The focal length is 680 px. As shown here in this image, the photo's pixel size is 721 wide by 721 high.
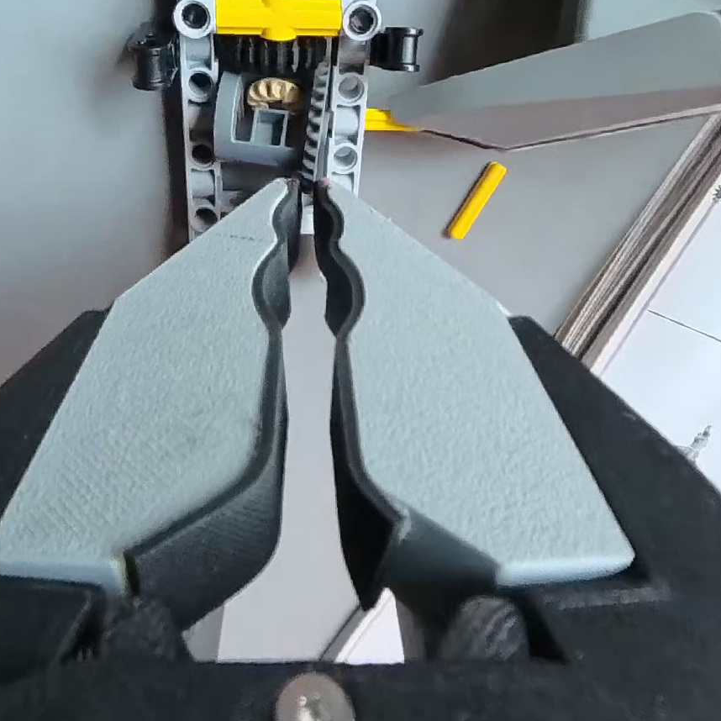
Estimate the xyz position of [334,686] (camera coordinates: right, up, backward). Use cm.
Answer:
(-0.2, -2.4, -5.7)

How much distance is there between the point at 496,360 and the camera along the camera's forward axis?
9.2cm

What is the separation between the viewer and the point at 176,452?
7.7 centimetres

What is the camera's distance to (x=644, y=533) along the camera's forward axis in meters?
0.07

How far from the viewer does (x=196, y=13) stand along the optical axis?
4.62 inches

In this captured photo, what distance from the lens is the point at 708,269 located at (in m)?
0.23

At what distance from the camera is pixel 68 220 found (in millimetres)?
153

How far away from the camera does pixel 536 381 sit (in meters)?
0.09

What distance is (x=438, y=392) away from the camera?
8.7 centimetres

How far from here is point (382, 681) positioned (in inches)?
2.24

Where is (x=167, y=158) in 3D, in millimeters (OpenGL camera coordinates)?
(-46, 49, -152)
